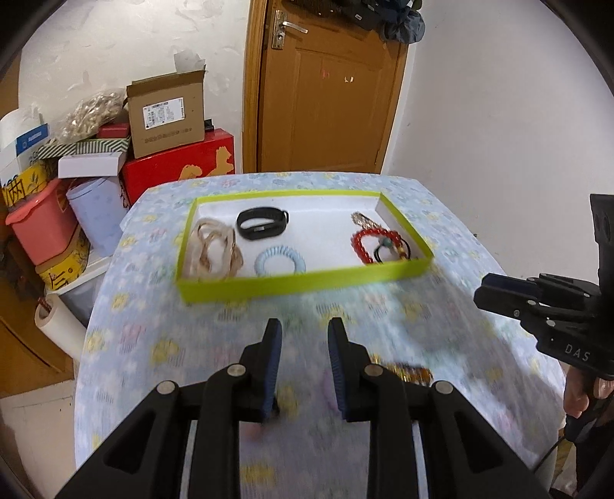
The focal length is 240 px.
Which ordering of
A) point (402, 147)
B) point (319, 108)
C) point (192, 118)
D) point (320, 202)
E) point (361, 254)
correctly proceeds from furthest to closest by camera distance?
point (402, 147) > point (319, 108) > point (192, 118) > point (320, 202) > point (361, 254)

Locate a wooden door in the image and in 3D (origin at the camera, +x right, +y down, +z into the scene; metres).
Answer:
(330,84), at (0.121, -0.808, 0.835)

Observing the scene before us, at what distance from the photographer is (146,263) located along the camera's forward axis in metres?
0.240

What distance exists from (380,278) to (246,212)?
0.183 meters

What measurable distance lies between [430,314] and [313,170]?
1062 millimetres

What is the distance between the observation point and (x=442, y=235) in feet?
1.128

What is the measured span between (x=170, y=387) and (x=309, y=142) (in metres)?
1.132

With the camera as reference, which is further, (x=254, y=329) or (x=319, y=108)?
(x=319, y=108)

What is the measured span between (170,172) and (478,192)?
137.8 cm

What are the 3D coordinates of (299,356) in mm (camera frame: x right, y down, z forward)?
(-3, 77, 187)

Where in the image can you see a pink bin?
[42,222]

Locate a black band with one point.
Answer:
[262, 223]

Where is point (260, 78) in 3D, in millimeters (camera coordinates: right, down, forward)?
(-169, -722, 699)

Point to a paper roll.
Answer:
(58, 326)

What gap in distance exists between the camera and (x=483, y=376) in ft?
0.568

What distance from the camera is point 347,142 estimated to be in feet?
3.723

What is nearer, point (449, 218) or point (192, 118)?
point (449, 218)

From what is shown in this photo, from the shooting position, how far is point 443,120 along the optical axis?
955 millimetres

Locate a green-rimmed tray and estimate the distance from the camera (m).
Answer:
(299, 282), 0.219 m

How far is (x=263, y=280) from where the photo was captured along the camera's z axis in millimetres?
206

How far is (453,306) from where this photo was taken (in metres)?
0.239

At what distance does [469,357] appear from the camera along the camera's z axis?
0.191m

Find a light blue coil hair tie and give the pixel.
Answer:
(279,262)
